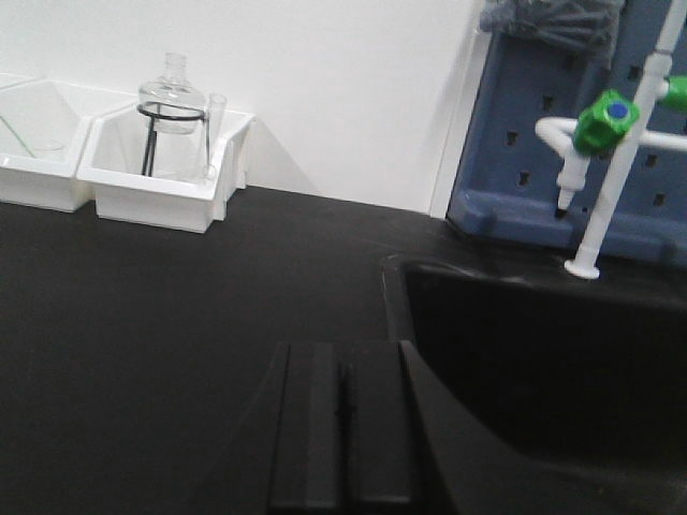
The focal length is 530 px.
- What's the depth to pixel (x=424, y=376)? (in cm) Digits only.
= 10.2
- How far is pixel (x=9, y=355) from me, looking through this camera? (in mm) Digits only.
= 402
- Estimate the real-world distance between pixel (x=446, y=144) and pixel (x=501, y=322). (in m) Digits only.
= 0.291
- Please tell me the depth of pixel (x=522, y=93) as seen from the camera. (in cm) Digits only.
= 75.2
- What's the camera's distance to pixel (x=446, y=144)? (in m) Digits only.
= 0.809
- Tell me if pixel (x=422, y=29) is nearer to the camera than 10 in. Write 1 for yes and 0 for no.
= 0
